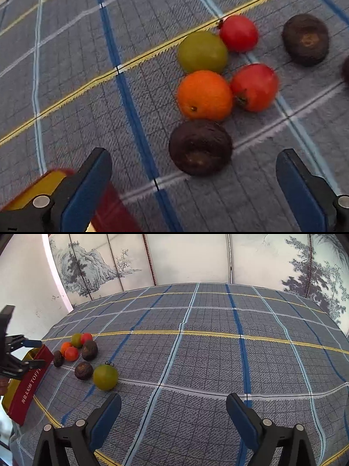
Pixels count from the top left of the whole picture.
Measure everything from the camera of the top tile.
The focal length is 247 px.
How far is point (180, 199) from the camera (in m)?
0.15
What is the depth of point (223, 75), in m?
0.19
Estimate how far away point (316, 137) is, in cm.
15.4
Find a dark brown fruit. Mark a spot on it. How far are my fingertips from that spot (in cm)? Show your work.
Where the fingertips would meet: pixel (192, 148), depth: about 13.1 cm
Dark brown fruit: pixel (200, 147), depth: about 14.4 cm
Ahead = object depth - fingertip depth = 14.4 - 13.1 = 1.3 cm
Right of the fingertips: about 0.5 cm
Down from the fingertips: about 0.3 cm
Straight-line distance = sqrt(ahead^2 + right^2 + down^2) = sqrt(1.3^2 + 0.5^2 + 0.3^2) = 1.4 cm
